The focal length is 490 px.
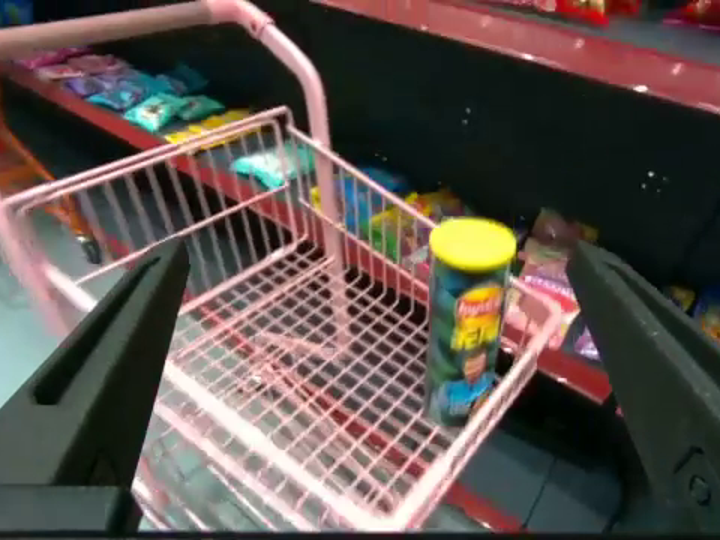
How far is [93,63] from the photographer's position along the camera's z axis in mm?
1351

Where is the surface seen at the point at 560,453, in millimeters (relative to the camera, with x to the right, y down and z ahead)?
(432, 397, 1047)

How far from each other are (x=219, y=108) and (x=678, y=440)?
1281 mm

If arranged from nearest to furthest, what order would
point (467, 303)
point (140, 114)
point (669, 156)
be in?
1. point (467, 303)
2. point (669, 156)
3. point (140, 114)

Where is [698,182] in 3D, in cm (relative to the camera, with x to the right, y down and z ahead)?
(54.2, -14.0, 79.0)

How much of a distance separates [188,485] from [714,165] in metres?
1.117

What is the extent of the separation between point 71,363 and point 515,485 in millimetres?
1076

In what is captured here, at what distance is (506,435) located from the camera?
107.1 cm

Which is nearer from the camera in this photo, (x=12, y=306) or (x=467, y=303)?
(x=467, y=303)

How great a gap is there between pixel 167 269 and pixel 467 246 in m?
0.327

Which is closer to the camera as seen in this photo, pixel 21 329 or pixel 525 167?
pixel 525 167

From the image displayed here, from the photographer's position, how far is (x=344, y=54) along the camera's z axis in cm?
103.9

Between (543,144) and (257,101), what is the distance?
735 millimetres

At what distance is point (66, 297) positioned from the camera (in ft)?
1.458

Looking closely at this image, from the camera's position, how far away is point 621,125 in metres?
0.812

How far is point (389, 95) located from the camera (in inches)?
40.50

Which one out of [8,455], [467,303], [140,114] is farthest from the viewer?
[140,114]

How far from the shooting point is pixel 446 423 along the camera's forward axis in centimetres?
49.7

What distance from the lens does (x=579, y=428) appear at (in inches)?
41.94

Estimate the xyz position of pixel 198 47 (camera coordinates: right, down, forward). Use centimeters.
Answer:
(-42.9, -59.4, 129.1)

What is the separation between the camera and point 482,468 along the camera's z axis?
101.6cm

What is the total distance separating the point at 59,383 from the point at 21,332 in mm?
1563

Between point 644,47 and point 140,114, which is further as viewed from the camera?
point 140,114
